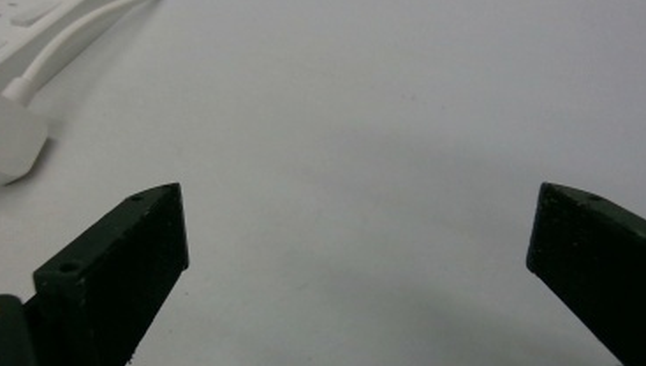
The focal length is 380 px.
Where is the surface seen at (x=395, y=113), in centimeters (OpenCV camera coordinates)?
(3.5, -3.4, 18.7)

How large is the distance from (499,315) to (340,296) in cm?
5.2

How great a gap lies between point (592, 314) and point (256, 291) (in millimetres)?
99

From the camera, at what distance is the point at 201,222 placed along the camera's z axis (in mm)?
157

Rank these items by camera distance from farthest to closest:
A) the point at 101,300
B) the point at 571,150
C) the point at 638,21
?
the point at 638,21 → the point at 571,150 → the point at 101,300

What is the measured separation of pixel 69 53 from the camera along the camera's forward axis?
9.06 inches

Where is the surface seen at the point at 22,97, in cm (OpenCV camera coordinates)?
(-14.7, -4.2, 18.4)

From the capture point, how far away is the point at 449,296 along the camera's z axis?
5.17 inches

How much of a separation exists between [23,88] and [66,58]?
5.4 cm

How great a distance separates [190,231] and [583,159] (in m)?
0.167

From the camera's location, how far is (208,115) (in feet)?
0.644

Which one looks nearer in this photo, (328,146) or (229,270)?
(229,270)

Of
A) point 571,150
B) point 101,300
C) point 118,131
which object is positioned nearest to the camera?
point 101,300

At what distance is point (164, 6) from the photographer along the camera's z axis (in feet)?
0.892

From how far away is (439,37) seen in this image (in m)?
0.223

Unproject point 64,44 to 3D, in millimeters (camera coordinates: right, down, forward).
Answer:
(-149, -79, 215)

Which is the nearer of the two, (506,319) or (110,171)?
(506,319)

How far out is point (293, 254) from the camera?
145mm

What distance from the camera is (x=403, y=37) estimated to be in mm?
226

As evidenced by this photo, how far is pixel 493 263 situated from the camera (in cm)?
13.7

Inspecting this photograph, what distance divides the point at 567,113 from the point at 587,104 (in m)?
0.012

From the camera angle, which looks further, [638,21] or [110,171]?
[638,21]
